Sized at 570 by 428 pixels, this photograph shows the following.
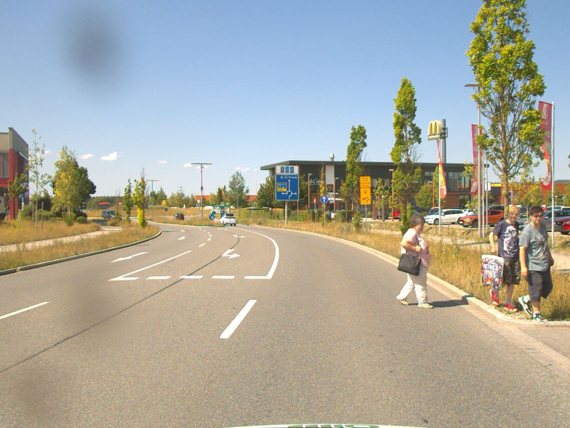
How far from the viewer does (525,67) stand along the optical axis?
12081 mm

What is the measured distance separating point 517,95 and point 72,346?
9863mm

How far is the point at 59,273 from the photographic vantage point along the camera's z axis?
15.8 metres

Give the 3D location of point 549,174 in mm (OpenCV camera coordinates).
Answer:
(12194, -1744, 26179)

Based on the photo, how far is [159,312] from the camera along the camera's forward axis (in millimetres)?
8888

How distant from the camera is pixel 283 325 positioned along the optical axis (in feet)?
25.5

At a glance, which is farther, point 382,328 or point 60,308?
point 60,308

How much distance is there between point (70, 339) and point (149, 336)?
901mm

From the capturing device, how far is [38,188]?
1592 inches

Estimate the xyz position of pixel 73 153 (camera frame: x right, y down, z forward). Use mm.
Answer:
(-19235, -5242, 53098)

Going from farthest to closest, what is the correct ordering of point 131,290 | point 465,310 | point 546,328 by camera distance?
point 131,290
point 465,310
point 546,328

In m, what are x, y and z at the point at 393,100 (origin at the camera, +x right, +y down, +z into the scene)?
(4.46, -4.45, 23.57)

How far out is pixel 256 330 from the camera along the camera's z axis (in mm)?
7544

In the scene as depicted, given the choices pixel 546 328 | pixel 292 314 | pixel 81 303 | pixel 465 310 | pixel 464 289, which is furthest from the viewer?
pixel 464 289

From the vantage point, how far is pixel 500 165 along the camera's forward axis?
1257 cm

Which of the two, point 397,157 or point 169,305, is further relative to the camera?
point 397,157

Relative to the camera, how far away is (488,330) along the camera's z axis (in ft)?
24.6

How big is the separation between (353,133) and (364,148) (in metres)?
1.10

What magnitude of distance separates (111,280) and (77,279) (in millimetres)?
1101

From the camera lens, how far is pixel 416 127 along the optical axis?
23563mm

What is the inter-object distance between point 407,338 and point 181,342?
2.74 m

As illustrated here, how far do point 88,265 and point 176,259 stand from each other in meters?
2.72
